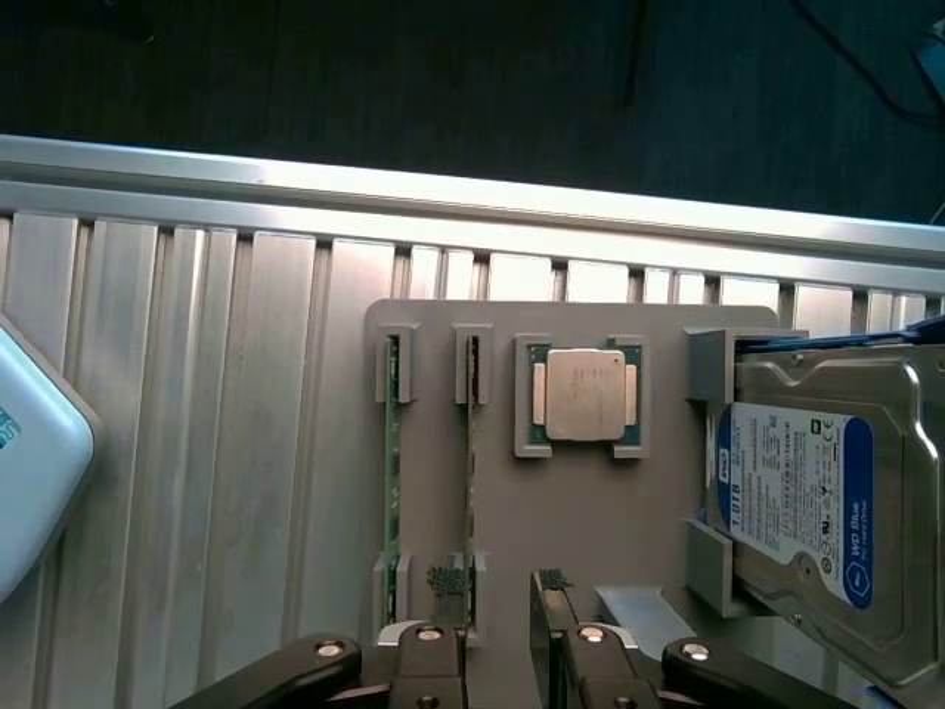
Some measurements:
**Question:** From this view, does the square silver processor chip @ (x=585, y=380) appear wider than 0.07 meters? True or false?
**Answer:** false

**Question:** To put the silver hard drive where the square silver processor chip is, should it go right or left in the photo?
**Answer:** left

